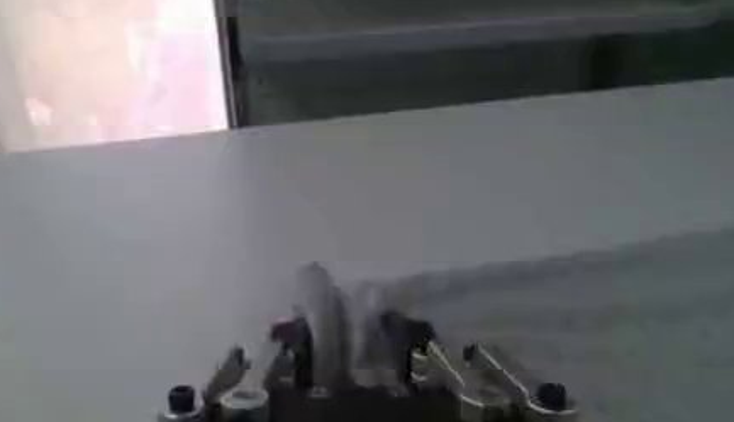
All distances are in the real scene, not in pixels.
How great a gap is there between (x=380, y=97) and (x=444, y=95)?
0.561 feet

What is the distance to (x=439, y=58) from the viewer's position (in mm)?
1390

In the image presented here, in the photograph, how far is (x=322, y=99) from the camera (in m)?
1.36

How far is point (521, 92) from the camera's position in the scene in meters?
1.49

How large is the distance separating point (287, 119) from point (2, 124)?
803mm

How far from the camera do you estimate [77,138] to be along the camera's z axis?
1.49 meters

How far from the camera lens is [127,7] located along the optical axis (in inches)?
52.99

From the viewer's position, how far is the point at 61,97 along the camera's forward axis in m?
1.43

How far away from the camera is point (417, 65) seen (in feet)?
4.53

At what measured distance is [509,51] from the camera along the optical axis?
1428 millimetres

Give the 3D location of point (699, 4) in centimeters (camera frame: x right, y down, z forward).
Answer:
(61.1, -38.4, 108.2)

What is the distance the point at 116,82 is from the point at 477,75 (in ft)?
3.11

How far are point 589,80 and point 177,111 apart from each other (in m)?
1.11

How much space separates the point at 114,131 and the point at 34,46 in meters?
0.29

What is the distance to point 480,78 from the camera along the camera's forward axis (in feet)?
4.73

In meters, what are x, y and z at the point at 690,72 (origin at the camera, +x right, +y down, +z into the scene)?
(0.667, -0.289, 1.214)

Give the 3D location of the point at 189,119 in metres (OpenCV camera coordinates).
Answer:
(-0.500, -0.257, 1.521)
